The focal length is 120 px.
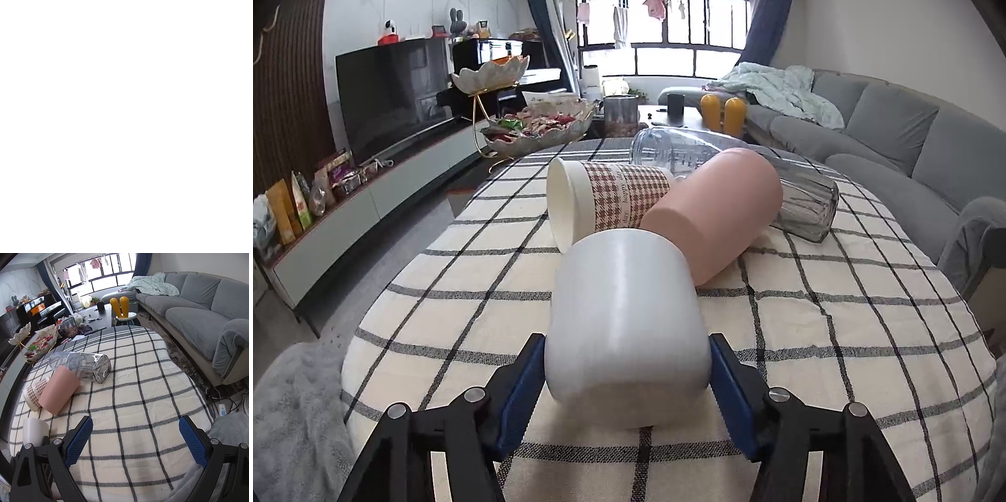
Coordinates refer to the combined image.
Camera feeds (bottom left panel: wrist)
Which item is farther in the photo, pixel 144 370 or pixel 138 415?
pixel 144 370

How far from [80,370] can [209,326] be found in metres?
0.74

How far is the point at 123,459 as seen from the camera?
0.535 ft

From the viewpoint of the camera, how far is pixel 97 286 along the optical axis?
3453 mm

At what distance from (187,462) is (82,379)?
0.31 metres

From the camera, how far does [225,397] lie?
61.8 cm

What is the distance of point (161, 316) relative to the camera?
1135 millimetres

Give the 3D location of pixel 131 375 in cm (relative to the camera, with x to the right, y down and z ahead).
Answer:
(1.6, -0.6, 28.7)

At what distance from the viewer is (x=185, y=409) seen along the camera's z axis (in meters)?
0.20

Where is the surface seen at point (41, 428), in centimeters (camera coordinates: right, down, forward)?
(-17.5, 9.9, 18.0)

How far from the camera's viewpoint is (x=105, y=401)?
0.25 metres

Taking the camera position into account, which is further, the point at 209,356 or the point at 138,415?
the point at 209,356

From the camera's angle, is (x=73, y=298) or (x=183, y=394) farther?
(x=73, y=298)

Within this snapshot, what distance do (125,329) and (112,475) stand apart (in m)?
0.48

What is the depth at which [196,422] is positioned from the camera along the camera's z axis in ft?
0.58

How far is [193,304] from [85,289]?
13.894ft

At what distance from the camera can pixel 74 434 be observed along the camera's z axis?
0.256ft
